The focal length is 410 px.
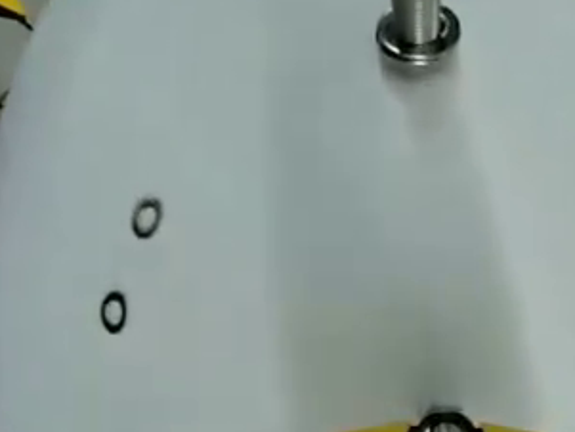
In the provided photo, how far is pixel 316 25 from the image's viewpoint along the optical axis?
193 mm

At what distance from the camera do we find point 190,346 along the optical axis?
0.161 metres

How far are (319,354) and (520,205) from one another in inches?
3.72

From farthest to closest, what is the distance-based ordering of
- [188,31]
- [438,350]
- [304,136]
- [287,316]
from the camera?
[188,31] > [304,136] > [287,316] > [438,350]

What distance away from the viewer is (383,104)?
16.6cm

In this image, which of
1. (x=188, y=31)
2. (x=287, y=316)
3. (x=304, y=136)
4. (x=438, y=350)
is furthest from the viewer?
(x=188, y=31)

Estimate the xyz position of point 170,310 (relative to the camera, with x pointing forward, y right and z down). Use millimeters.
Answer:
(169, -52, 38)

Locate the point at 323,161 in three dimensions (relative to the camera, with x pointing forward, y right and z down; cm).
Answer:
(16.6, 1.4, -2.2)

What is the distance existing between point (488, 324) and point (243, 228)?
10.3cm

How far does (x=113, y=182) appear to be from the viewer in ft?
0.667

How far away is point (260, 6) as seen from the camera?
21.2 cm

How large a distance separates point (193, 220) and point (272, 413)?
8.6 cm

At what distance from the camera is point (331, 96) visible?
0.175 m

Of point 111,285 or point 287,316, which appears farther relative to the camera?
point 111,285

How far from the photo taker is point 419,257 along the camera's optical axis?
0.141m

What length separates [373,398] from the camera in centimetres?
13.1

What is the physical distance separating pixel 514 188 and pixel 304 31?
0.424 ft

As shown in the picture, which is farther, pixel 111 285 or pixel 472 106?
pixel 111 285

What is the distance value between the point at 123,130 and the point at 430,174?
16.6 cm

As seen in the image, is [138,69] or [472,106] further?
[138,69]

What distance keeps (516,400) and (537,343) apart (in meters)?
0.022

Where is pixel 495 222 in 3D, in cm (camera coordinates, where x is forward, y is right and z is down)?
(13.5, 7.6, 0.2)

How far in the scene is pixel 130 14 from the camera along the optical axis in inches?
10.09
